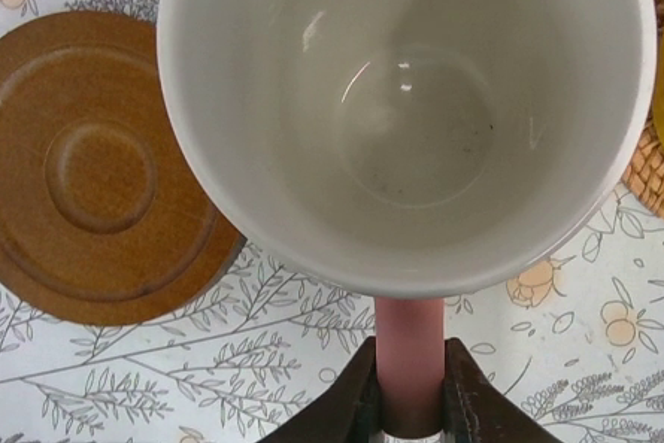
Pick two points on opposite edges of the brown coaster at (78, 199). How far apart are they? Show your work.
Real span ≈ 10.7 cm
Edges: (16, 30), (138, 321)
Span in pixels = sqrt((138 - 16)^2 + (321 - 30)^2) = 316 px
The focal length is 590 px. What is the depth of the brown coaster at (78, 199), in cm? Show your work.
Depth = focal length * real span / span in pixels = 590 * 10.7 / 316 = 20.0 cm
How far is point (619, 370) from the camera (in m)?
0.215
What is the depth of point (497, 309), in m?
0.214
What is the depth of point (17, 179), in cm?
20.5
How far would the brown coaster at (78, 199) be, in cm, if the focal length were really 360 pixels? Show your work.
Depth = focal length * real span / span in pixels = 360 * 10.7 / 316 = 12.2 cm
